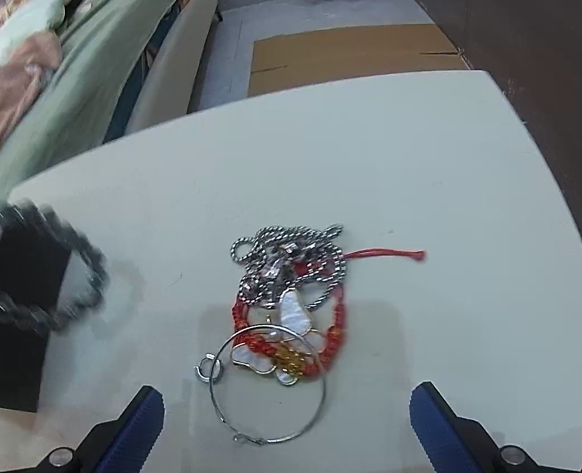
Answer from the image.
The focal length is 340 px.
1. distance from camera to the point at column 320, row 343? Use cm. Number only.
14.0
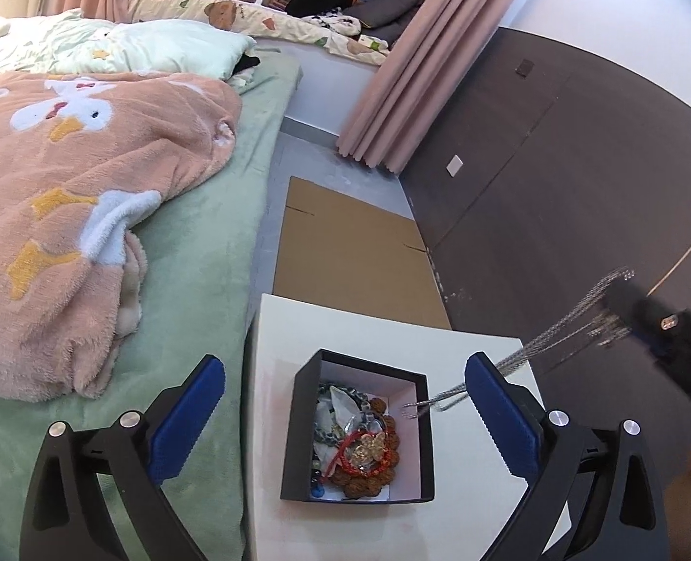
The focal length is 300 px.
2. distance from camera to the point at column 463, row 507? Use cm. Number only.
23.7
